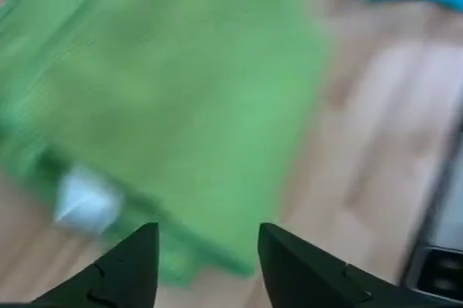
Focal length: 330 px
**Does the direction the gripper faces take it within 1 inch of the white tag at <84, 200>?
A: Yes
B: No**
B

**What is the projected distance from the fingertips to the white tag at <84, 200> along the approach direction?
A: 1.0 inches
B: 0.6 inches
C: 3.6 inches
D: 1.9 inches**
D

